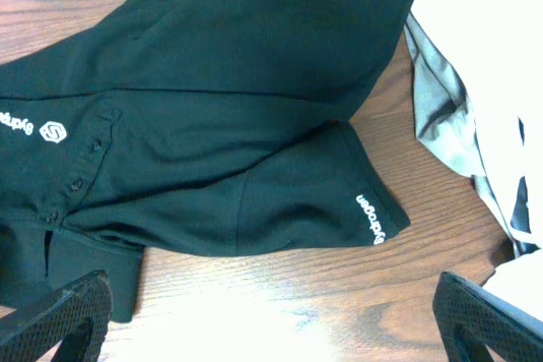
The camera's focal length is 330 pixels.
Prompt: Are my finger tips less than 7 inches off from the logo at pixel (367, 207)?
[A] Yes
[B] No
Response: B

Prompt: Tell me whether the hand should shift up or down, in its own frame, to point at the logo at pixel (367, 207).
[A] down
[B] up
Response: A

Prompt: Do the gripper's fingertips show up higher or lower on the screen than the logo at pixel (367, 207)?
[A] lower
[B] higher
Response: A

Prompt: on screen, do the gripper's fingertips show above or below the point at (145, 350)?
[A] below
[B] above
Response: B

